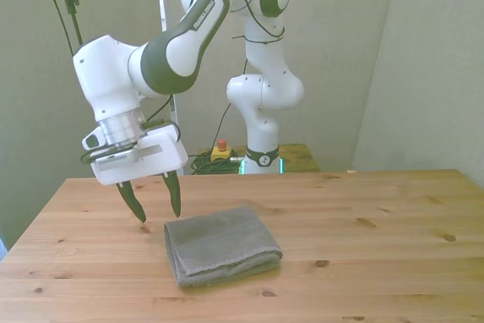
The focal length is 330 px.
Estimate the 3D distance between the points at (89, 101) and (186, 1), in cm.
29.0
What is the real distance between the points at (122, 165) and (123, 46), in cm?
21.5
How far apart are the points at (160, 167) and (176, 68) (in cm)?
18.0
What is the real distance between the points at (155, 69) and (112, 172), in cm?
22.6
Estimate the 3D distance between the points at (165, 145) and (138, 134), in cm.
5.4
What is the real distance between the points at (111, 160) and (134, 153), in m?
0.058
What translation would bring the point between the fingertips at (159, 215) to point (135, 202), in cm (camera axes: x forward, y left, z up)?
-0.3, 4.9, 2.7
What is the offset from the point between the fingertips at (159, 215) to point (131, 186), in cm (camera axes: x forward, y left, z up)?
-0.8, 5.7, 6.0
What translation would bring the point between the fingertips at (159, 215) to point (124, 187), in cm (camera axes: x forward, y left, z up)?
-1.9, 6.8, 5.8
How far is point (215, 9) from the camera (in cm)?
61.5
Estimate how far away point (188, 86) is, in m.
0.582
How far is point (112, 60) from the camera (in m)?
0.565
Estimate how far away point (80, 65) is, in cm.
55.7
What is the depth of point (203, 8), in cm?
59.1
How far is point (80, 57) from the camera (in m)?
0.552
